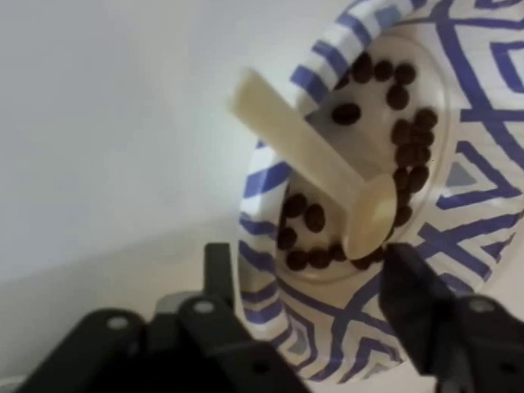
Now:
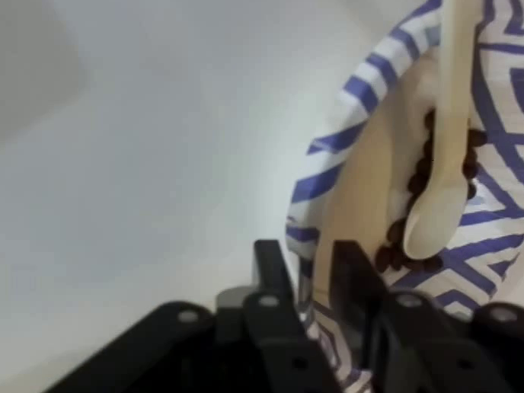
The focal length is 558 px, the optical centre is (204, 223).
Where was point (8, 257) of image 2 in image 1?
out of view
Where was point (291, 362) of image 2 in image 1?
on the gripper
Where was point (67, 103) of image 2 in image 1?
out of view
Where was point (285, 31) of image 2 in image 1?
out of view
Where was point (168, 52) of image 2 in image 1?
out of view
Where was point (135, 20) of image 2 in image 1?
out of view
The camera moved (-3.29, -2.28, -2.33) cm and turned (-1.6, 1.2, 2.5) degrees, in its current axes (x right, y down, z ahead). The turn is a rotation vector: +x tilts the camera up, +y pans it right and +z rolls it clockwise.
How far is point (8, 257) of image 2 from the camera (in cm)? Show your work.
Match in image 1: out of view, so can't triangulate
Depth ≈ 15.0 cm
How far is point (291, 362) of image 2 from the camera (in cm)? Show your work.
Match in image 1: it moves with the camera, so can't triangulate
Depth ≈ 9.7 cm
